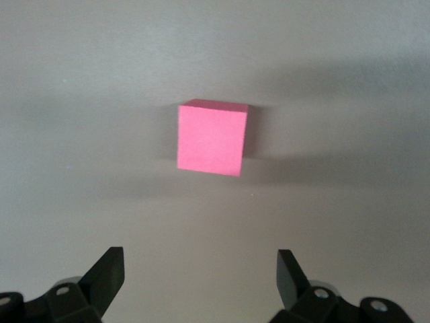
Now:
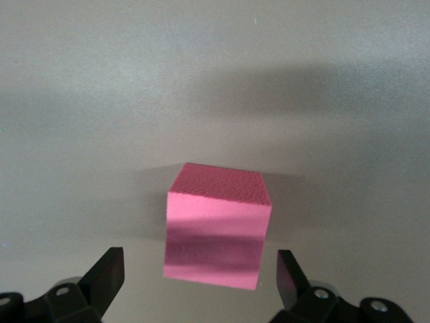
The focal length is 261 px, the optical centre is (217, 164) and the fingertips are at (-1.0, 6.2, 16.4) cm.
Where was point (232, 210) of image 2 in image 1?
[222, 117]
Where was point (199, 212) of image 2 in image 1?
[200, 119]
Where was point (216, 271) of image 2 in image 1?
[211, 162]
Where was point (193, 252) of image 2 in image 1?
[195, 148]
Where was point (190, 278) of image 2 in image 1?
[194, 168]
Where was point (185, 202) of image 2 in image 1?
[190, 112]
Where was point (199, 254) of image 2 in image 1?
[199, 150]
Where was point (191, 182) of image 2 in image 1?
[195, 104]
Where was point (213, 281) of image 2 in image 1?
[209, 170]
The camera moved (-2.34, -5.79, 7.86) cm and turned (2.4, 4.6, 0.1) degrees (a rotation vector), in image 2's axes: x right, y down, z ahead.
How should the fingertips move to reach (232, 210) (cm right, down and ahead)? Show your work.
Same point in image 1: (222, 117)
Lens distortion: small
Without the rotation = (222, 117) rotated by (-2.4, -4.6, -0.1) degrees = (201, 128)
Parallax in y = 128 − 210 = -82 px
Pixels from centre = 128 − 164 = -36 px
Depth = (focal length × move down − pixels from centre × move ahead) ÷ parallax = (261 × (-5.79) − (-36) × 7.86) ÷ (-82) = (-1511.19 − (-282.96)) ÷ (-82) = -1228.23 ÷ (-82) = 15.0 cm
Right of the camera = (x − centre x) × depth ÷ focal length = (232 − 217) × 15.0 ÷ 261 = 0.9 cm
Down from the camera = (y − centre y) × depth ÷ focal length = (210 − 164) × 15.0 ÷ 261 = 2.6 cm
Offset = (right, down, depth) − fingertips = (0.9, 2.6, 15.0) − (-1.0, 6.2, 16.4) = (1.9, -3.6, -1.4) cm
Between the fingers? no
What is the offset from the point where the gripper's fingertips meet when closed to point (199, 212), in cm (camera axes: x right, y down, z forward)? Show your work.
Same point in image 1: (200, 119)
Lens distortion: small
Without the rotation = (200, 119) rotated by (-2.4, -4.6, -0.1) degrees = (179, 130)
Parallax in y = 130 − 212 = -82 px
Pixels from centre = 130 − 164 = -34 px
Depth = (focal length × move down − pixels from centre × move ahead) ÷ parallax = (261 × (-5.79) − (-34) × 7.86) ÷ (-82) = (-1511.19 − (-267.24)) ÷ (-82) = -1243.95 ÷ (-82) = 15.2 cm
Right of the camera = (x − centre x) × depth ÷ focal length = (199 − 217) × 15.2 ÷ 261 = -1.0 cm
Down from the camera = (y − centre y) × depth ÷ focal length = (212 − 164) × 15.2 ÷ 261 = 2.8 cm
Offset = (right, down, depth) − fingertips = (-1.0, 2.8, 15.2) − (-1.0, 6.2, 16.4) = (0.0, -3.4, -1.2) cm
Between the fingers? no
